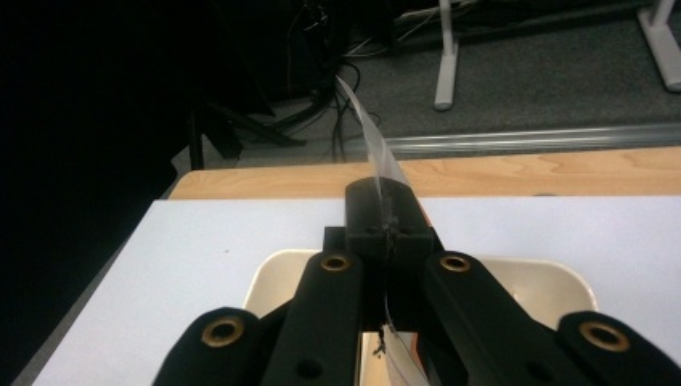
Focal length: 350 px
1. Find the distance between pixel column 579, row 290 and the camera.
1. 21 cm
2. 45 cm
1
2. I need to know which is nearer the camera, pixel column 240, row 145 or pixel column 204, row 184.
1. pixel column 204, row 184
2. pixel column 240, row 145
1
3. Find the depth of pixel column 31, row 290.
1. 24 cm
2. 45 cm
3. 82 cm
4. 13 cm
3
